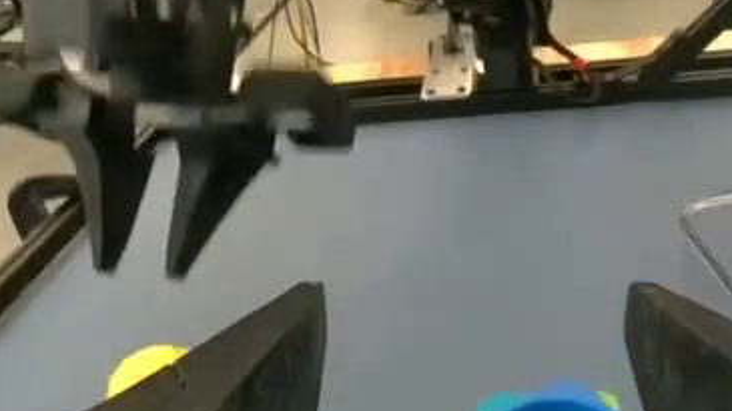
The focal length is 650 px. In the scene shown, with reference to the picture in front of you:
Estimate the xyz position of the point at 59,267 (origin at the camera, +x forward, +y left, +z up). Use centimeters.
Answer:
(52.4, 23.7, -4.8)

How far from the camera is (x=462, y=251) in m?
0.447

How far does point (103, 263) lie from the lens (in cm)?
33.4

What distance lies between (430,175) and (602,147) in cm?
14.7

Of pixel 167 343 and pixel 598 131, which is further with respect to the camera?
pixel 598 131

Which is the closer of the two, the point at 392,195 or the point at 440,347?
the point at 440,347

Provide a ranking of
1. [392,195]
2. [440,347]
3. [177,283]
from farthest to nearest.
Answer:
[392,195], [177,283], [440,347]

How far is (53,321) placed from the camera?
0.463 m

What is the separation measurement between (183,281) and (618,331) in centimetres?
29.8

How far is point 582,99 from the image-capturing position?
60.1 centimetres

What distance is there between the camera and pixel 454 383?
0.347 metres

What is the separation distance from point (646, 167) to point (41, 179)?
0.509 metres

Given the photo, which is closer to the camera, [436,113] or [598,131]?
[598,131]

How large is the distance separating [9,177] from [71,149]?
2.850m

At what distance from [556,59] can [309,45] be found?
0.731 m

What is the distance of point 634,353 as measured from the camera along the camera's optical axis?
0.325 ft

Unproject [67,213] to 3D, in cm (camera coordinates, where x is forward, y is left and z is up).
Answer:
(56.6, 24.9, -0.6)

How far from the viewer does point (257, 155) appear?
33.6 cm

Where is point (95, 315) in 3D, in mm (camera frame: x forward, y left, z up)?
(461, 184, -75)

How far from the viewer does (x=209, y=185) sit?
1.033 feet

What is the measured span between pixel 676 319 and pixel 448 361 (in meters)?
0.285

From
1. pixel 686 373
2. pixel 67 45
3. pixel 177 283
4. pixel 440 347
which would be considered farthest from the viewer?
pixel 177 283

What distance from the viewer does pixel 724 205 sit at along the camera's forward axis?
0.911 feet
